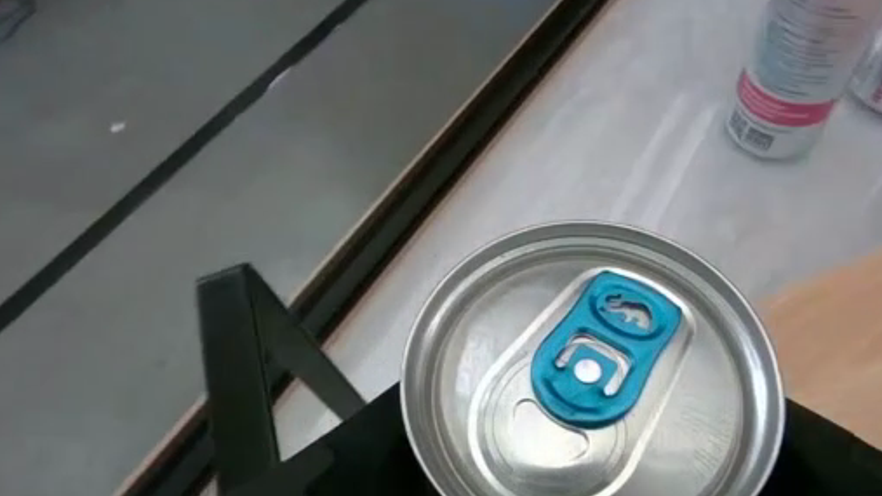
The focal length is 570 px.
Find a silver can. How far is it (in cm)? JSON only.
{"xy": [825, 7], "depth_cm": 26.5}
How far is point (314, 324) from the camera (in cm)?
30.4
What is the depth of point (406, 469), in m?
0.081
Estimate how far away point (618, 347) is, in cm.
8.2
